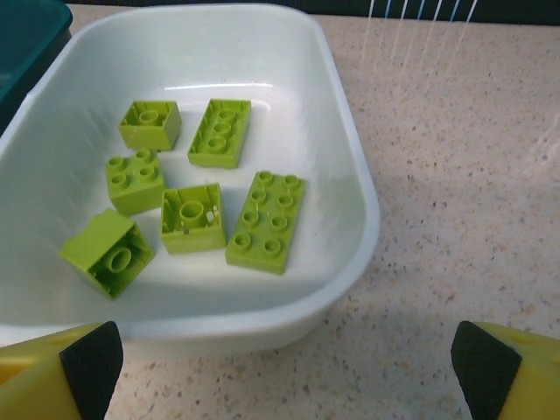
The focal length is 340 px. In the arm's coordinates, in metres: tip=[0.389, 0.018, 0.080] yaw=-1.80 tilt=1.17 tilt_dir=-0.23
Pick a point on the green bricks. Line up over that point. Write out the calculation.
Green bricks: at (267, 219)
Where the gripper would land: (284, 398)
Gap right in the image ≈ -0.009 m
Gap up in the image ≈ 0.089 m
Image right, in the arm's axes = (cos(yaw), sin(yaw)) = (cos(-1.80), sin(-1.80)) = (-0.227, -0.974)
Image up, in the arm's axes = (-sin(yaw), cos(yaw)) = (0.974, -0.227)
Move = gap right × image right + gap up × image up = -0.009 × (-0.227, -0.974) + 0.089 × (0.974, -0.227) = (0.089, -0.011) m
Target = tip + move = (0.389, 0.018) + (0.089, -0.011) = (0.478, 0.007) m
Distance to move = √(0.089² + (-0.011)²) = 0.090 m
Lined up to begin with (within 0.02 m)? 0.090 ≥ 0.02, so no
